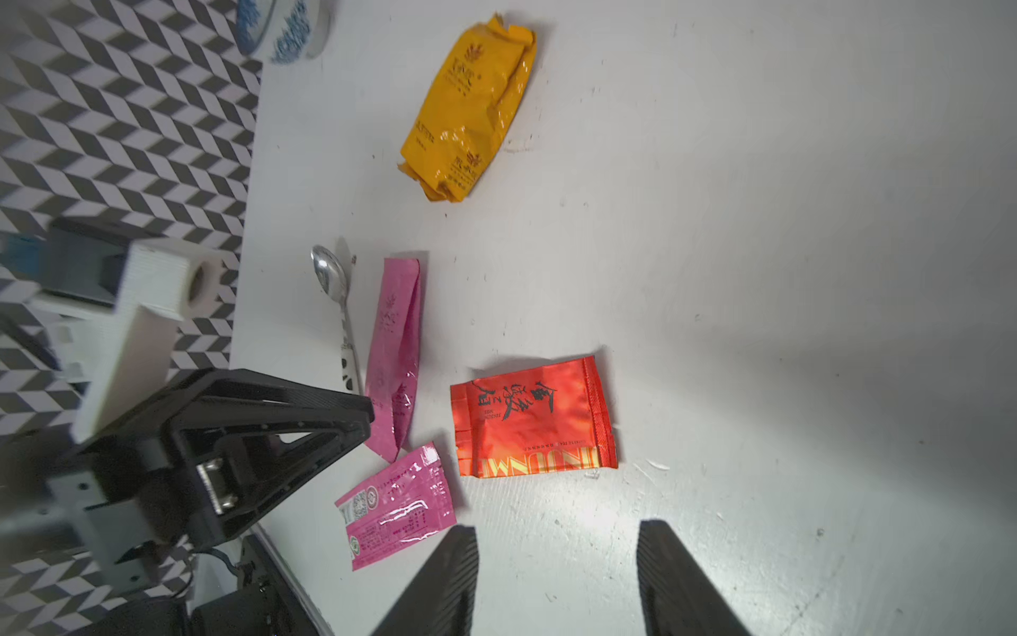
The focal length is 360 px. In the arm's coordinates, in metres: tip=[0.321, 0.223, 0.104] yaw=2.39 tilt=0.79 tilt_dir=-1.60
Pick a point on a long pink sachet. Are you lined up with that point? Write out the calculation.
Long pink sachet: at (397, 509)
Going straight down, the gripper lands at: (637, 458)
Offset right in the picture ≈ -0.171 m
Offset up in the picture ≈ -0.056 m
Picture right, in the arm's axes = (cos(yaw), sin(yaw)) = (cos(2.39), sin(2.39)) = (-0.731, 0.683)
Picture up, in the arm's axes = (-sin(yaw), cos(yaw)) = (-0.683, -0.731)
Move = offset right × picture right + offset up × picture up = -0.171 × (-0.731, 0.683) + (-0.056) × (-0.683, -0.731) = (0.163, -0.076) m
Target = tip + move = (0.321, 0.223) + (0.163, -0.076) = (0.484, 0.147) m
Distance to move = √(0.163² + (-0.076)²) = 0.180 m
Lined up (within 0.02 m)? 0.180 ≥ 0.02, so no
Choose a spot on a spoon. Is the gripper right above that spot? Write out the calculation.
Spoon: at (330, 272)
Going straight down, the gripper lands at: (637, 458)
Offset right in the picture ≈ -0.279 m
Offset up in the picture ≈ 0.120 m
Picture right, in the arm's axes = (cos(yaw), sin(yaw)) = (cos(2.39), sin(2.39)) = (-0.731, 0.683)
Picture up, in the arm's axes = (-sin(yaw), cos(yaw)) = (-0.683, -0.731)
Move = offset right × picture right + offset up × picture up = -0.279 × (-0.731, 0.683) + 0.120 × (-0.683, -0.731) = (0.122, -0.278) m
Target = tip + move = (0.321, 0.223) + (0.122, -0.278) = (0.443, -0.055) m
Distance to move = √(0.122² + (-0.278)²) = 0.304 m
Lined up (within 0.02 m)? 0.304 ≥ 0.02, so no
